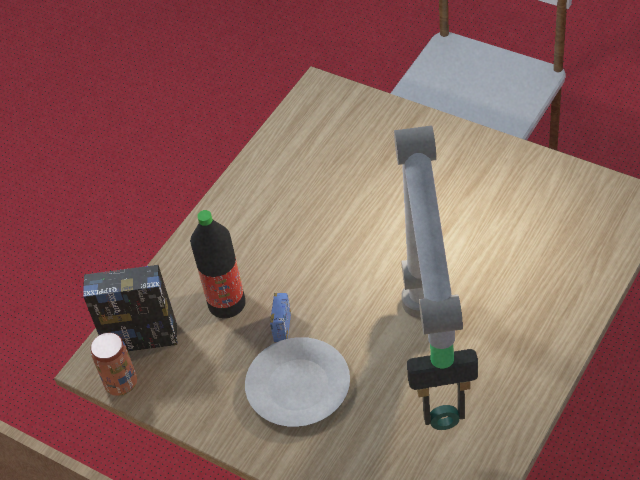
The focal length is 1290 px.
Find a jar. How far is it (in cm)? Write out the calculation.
Position in the image: (113, 364)
Opposite edges: (97, 370), (129, 357)
Apparent size = sqrt((129 - 97)^2 + (370 - 357)^2) = 35 px
Actual size: about 7.4 cm
Distance from the camera = focal length * actual size / apparent size = 1290 * 7.4 / 35 = 272.7 cm
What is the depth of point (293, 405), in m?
2.760
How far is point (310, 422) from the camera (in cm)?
271.1
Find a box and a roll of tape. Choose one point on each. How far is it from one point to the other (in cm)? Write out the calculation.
Box: at (280, 317), depth: about 282.2 cm
Roll of tape: at (445, 421), depth: about 259.1 cm
Gap in the image plane: about 39.2 cm
Depth gap = 282.2 - 259.1 = 23.1 cm
Total distance = sqrt(gap in the image plane^2 + depth gap^2) = sqrt(39.2^2 + 23.1^2) = 45.5 cm
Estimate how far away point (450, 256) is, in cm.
298.0
